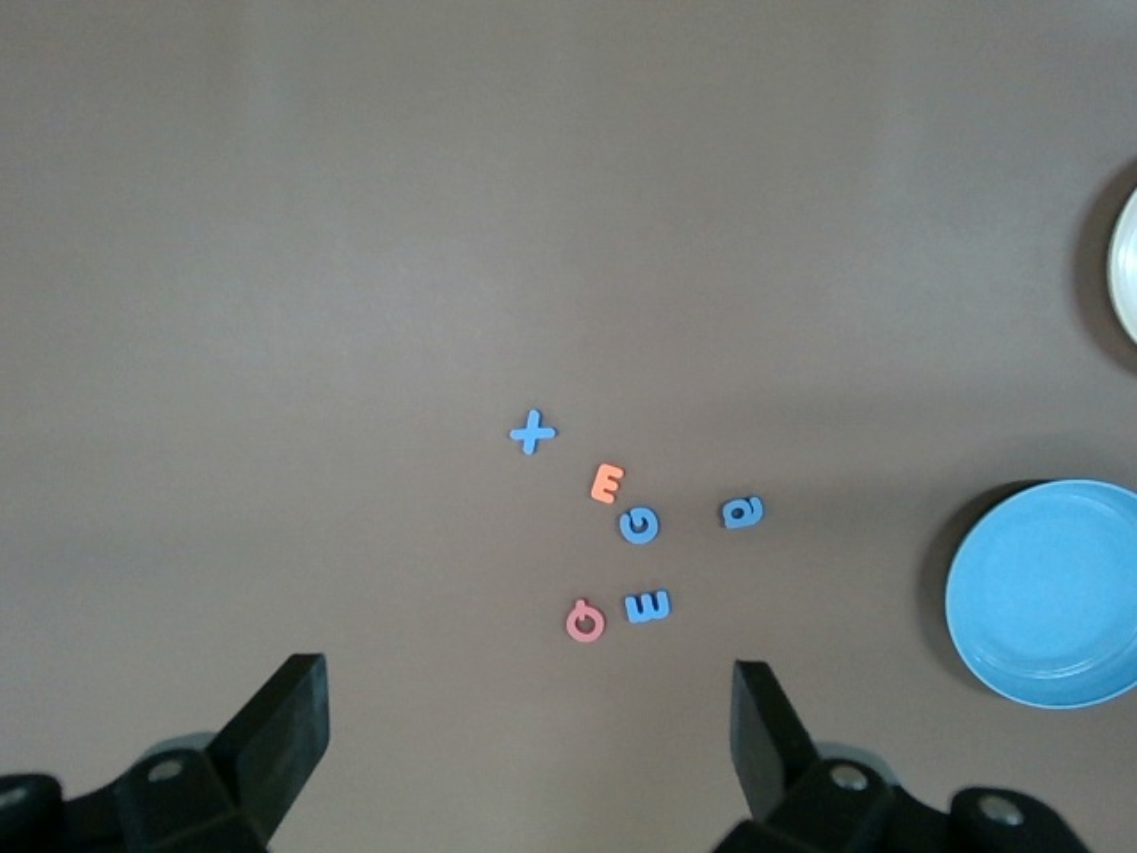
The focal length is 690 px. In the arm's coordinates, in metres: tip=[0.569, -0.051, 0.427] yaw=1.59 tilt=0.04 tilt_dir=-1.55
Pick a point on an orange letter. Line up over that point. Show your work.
Orange letter: at (606, 484)
Going straight down, the gripper lands at: (582, 461)
Error right in the image ≈ 0.021 m
Error up in the image ≈ -0.019 m
Image right, in the arm's axes = (cos(yaw), sin(yaw)) = (cos(1.59), sin(1.59)) = (-0.019, 1.000)
Image up, in the arm's axes = (-sin(yaw), cos(yaw)) = (-1.000, -0.019)
Move = error right · image right + error up · image up = 0.021 · (-0.019, 1.000) + (-0.019) · (-1.000, -0.019) = (0.019, 0.021) m
Goal = tip + move = (0.569, -0.051) + (0.019, 0.021) = (0.588, -0.030) m
Distance to move = √(0.019² + 0.021²) = 0.028 m
Lined up before moving (within 0.02 m)? 0.028 ≥ 0.02, so no
